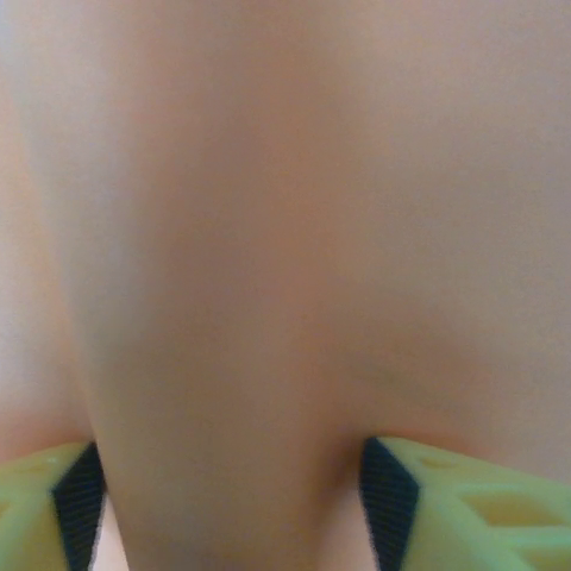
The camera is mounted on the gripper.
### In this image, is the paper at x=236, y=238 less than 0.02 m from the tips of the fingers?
Nope

